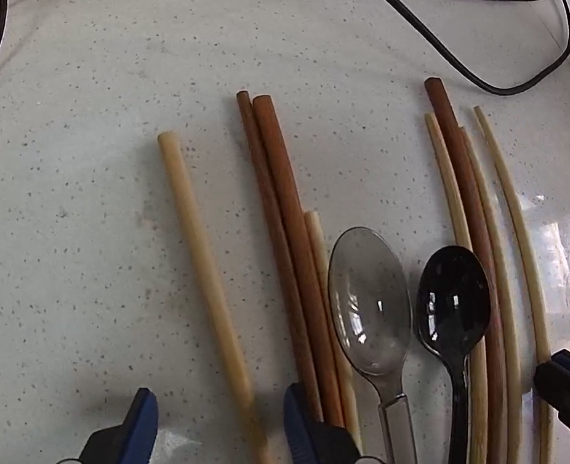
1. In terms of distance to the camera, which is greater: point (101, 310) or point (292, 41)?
point (292, 41)
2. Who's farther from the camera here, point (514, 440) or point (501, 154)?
point (501, 154)
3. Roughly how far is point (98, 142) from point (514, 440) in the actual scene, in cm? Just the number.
21.6
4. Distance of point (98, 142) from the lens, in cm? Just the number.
13.0
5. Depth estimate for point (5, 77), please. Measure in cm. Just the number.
13.0
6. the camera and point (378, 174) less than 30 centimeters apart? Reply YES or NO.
YES
